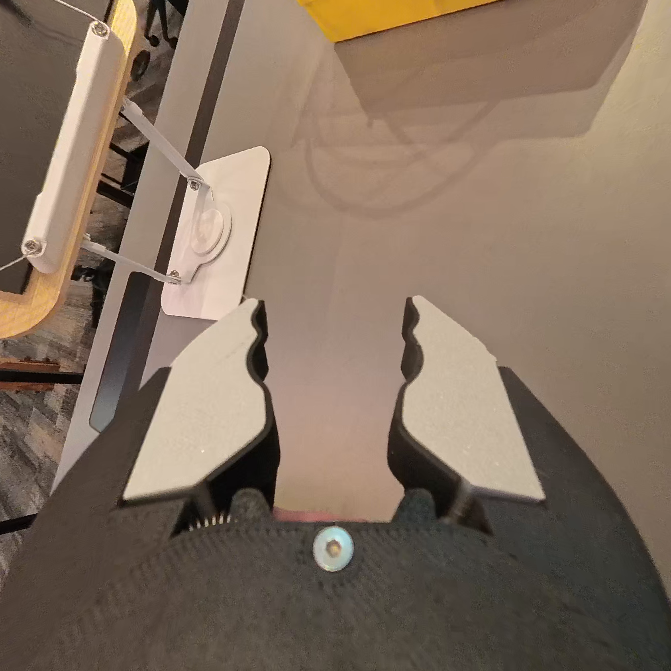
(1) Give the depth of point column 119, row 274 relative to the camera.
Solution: around 55.4 centimetres
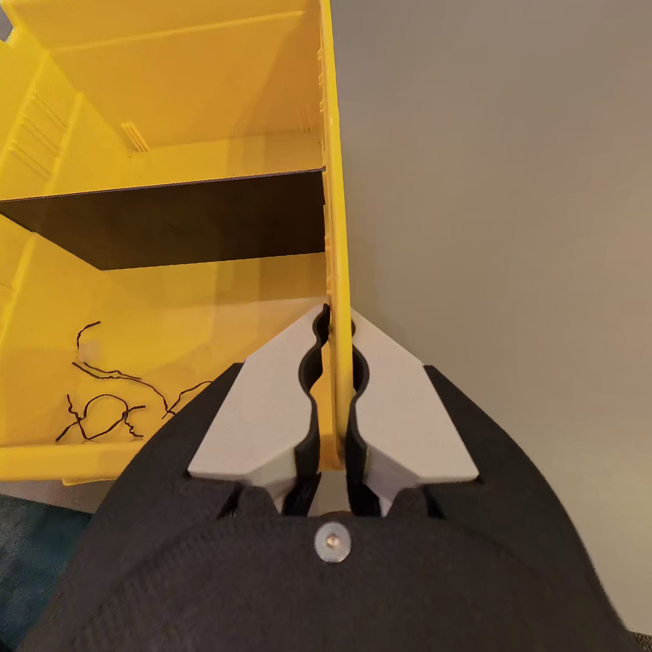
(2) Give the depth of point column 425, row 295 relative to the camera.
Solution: around 21.2 centimetres
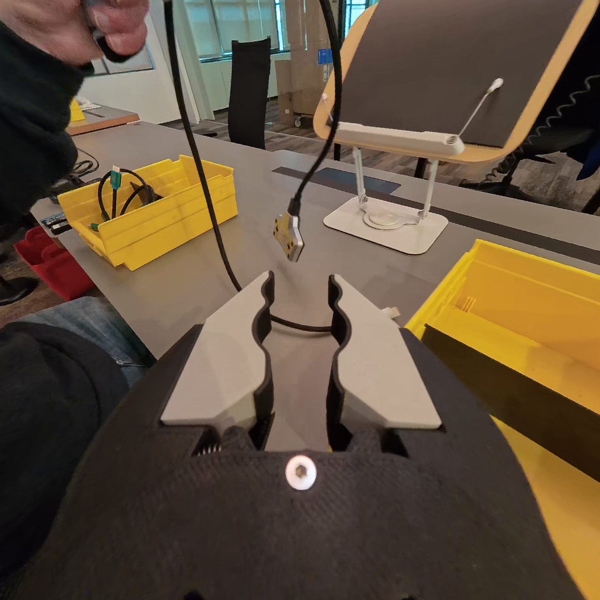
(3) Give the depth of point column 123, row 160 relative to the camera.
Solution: around 100.9 centimetres
